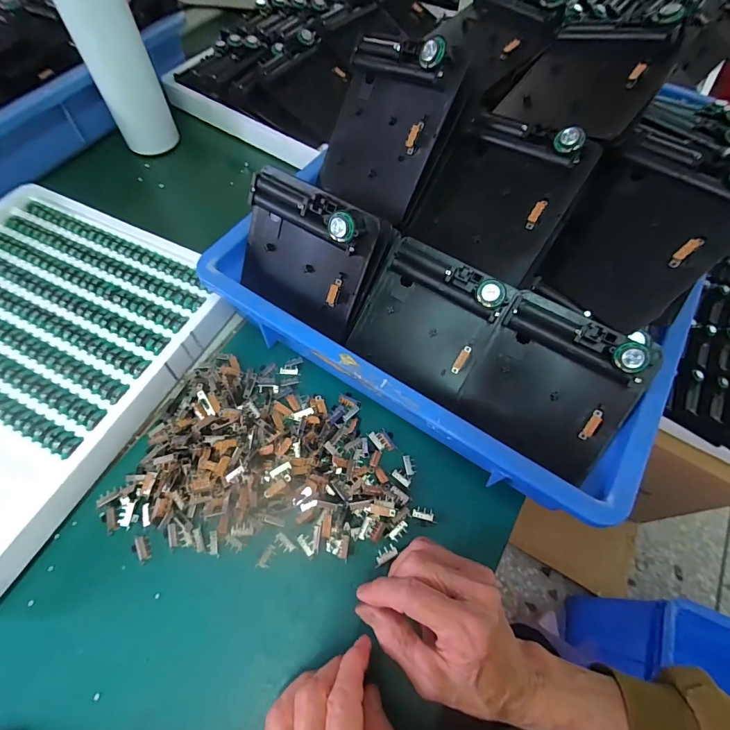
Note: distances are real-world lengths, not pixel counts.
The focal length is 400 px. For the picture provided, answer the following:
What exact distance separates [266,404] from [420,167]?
0.771 feet

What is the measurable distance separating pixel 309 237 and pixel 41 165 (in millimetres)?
395

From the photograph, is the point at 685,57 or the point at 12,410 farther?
the point at 685,57

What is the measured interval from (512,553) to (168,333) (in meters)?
0.987

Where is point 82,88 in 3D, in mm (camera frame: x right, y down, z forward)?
(-323, -316, 457)

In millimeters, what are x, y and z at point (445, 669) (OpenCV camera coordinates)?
(48, 182, 238)

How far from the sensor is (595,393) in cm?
29.0

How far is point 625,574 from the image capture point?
3.169 ft

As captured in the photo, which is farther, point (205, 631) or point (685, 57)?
point (685, 57)

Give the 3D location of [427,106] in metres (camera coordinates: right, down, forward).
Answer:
(0.049, -0.205, 0.316)

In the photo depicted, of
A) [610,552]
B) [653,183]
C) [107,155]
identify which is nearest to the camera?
[653,183]

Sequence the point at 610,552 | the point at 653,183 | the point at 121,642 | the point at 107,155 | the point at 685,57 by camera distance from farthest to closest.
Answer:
the point at 610,552 → the point at 685,57 → the point at 107,155 → the point at 653,183 → the point at 121,642

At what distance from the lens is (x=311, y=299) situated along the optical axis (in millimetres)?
335

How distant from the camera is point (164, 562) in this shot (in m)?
0.290

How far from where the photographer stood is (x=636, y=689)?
0.876ft

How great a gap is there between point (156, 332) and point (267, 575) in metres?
0.224

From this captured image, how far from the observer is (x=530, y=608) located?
37.23 inches

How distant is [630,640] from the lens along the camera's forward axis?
2.274ft

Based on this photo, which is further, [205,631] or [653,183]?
[653,183]

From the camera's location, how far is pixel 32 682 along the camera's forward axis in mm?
260

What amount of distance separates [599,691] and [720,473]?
0.729 m

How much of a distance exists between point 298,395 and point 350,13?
0.528 m

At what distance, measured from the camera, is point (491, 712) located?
235 mm
